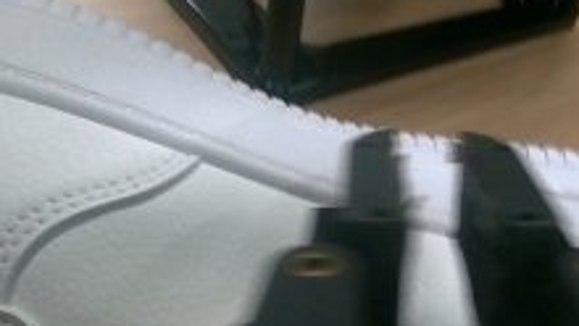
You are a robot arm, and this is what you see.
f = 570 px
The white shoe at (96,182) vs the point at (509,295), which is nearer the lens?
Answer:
Pretty sure it's the point at (509,295).
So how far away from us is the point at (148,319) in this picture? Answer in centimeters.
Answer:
Somewhere near 10.0 centimeters.
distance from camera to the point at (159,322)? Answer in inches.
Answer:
Somewhere near 3.9 inches.
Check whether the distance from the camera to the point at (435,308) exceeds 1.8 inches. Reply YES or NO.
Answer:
YES
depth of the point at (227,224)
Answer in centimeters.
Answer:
10.5 centimeters.
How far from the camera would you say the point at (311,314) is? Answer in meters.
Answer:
Its depth is about 0.065 meters.
